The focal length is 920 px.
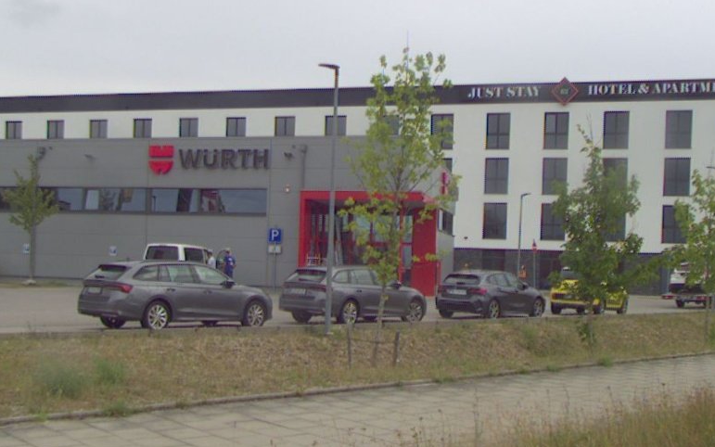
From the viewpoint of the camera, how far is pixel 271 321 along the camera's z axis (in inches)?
874

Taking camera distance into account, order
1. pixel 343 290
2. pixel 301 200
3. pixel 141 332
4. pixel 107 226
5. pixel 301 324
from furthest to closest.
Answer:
pixel 107 226 → pixel 301 200 → pixel 343 290 → pixel 301 324 → pixel 141 332

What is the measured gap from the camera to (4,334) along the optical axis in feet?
52.6

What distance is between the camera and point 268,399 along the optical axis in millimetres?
8758

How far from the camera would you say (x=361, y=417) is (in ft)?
26.5

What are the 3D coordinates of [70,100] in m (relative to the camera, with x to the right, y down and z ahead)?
(-24.33, -10.00, 76.54)

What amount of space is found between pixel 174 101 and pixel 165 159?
3365 centimetres

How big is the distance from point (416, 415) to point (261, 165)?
3337 centimetres

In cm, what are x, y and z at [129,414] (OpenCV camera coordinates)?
(-195, 156, 765)

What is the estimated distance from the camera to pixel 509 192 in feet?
223

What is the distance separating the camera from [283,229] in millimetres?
40327

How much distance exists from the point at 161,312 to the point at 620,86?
54.0 meters

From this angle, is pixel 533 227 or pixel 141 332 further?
pixel 533 227

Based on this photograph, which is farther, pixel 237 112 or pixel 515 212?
pixel 237 112

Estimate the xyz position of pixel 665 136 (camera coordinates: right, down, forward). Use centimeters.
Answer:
(2104, -566, 6591)

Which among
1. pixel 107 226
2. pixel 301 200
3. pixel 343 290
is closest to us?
pixel 343 290

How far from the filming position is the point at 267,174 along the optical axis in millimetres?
40920

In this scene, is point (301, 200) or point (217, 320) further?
point (301, 200)

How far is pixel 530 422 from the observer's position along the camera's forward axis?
8140 millimetres

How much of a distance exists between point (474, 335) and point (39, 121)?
62.1 meters

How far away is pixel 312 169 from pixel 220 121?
34.5 m

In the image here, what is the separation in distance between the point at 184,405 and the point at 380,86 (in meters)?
9.27

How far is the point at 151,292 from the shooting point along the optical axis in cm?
1835
